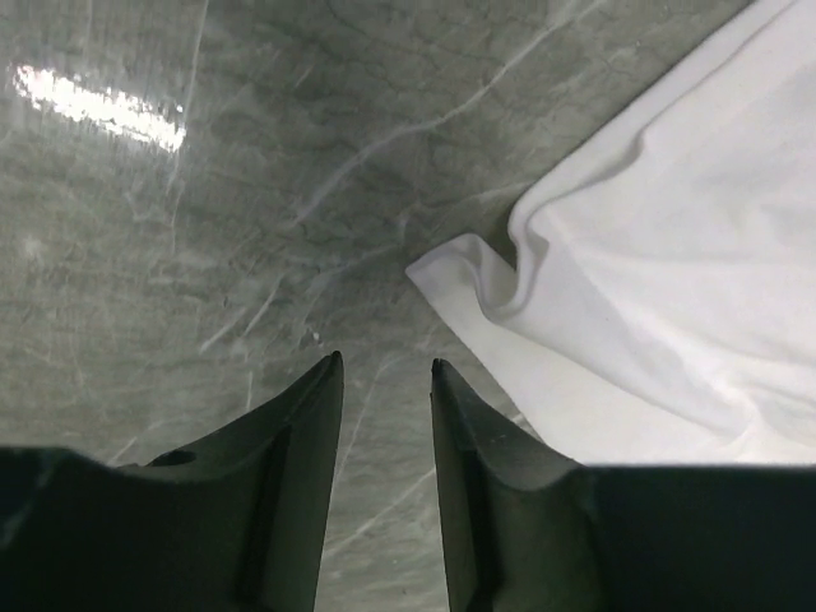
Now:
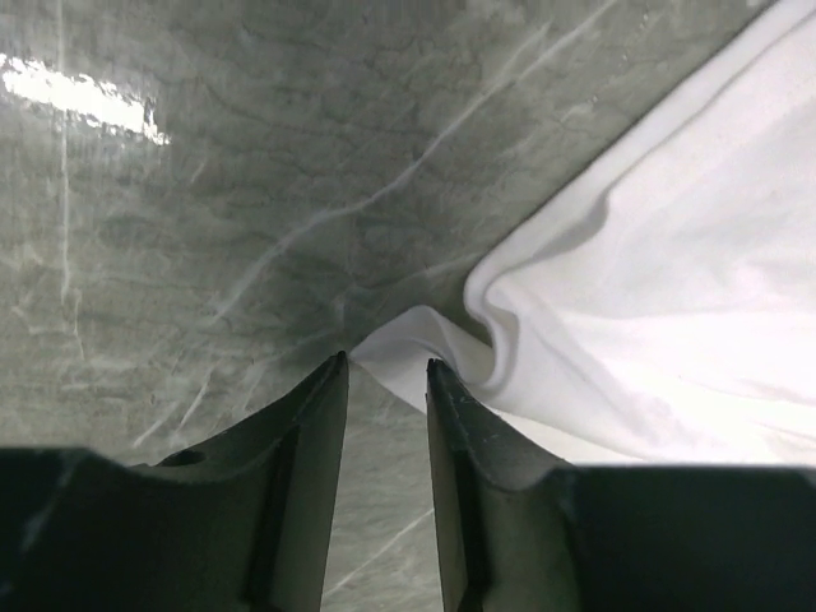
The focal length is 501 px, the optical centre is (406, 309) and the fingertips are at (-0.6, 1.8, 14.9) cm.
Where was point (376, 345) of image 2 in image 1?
[428, 265]
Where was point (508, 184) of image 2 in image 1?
[558, 117]
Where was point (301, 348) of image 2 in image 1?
[363, 263]
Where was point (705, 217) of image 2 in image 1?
[725, 161]
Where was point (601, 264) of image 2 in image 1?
[633, 198]
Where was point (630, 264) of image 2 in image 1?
[658, 200]
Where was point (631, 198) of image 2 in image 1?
[662, 139]
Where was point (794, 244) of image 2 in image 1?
[802, 189]
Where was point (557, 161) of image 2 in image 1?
[602, 99]
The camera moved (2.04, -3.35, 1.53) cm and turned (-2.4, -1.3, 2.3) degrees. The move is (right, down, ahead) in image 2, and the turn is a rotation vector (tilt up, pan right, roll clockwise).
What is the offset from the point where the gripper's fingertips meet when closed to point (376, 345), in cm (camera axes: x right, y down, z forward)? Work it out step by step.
Match in image 1: (428, 265)
Lens distortion: small
Without the rotation = (428, 265) rotated by (2.4, 1.3, -2.3) degrees = (437, 243)
Shift in y = 243 − 345 = -102 px
Pixels from centre = 243 − 309 = -66 px
Depth = (focal length × move down − pixels from centre × move ahead) / shift = (501 × (-3.35) − (-66) × 1.53) / (-102) = (-1678.35 − (-100.98)) / (-102) = -1577.37 / (-102) = 15.5 cm
Right of the camera = (x − centre x) × depth / focal length = (376 − 406) × 15.5 / 501 = -0.9 cm
Down from the camera = (y − centre y) × depth / focal length = (345 − 309) × 15.5 / 501 = 1.1 cm
Offset = (right, down, depth) − fingertips = (-0.9, 1.1, 15.5) − (-0.6, 1.8, 14.9) = (-0.3, -0.7, 0.6) cm
Between the fingers? maybe
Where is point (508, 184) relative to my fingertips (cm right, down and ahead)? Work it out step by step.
Match in image 1: (558, 117)
Lens distortion: small
Without the rotation = (558, 117) rotated by (2.4, 1.3, -2.3) degrees = (565, 85)
Shift in y = 85 − 184 = -99 px
Pixels from centre = 85 − 309 = -224 px
Depth = (focal length × move down − pixels from centre × move ahead) / shift = (501 × (-3.35) − (-224) × 1.53) / (-99) = (-1678.35 − (-342.72)) / (-99) = -1335.63 / (-99) = 13.5 cm
Right of the camera = (x − centre x) × depth / focal length = (508 − 406) × 13.5 / 501 = 2.7 cm
Down from the camera = (y − centre y) × depth / focal length = (184 − 309) × 13.5 / 501 = -3.4 cm
Offset = (right, down, depth) − fingertips = (2.7, -3.4, 13.5) − (-0.6, 1.8, 14.9) = (3.3, -5.2, -1.4) cm
Between the fingers? no
